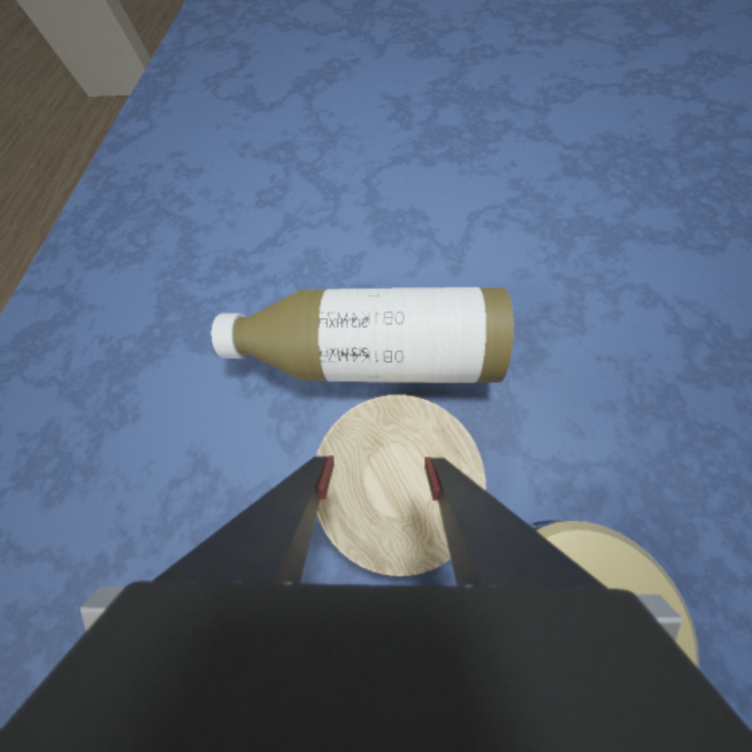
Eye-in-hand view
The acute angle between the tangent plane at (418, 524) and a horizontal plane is 39°.
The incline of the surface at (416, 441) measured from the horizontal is 39°.
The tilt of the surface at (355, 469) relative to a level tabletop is 39°.
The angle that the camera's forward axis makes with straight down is 23°.
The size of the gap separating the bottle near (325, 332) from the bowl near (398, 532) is 0.9 cm.
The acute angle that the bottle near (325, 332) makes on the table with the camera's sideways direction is 2°.
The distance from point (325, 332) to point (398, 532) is 12.2 cm.
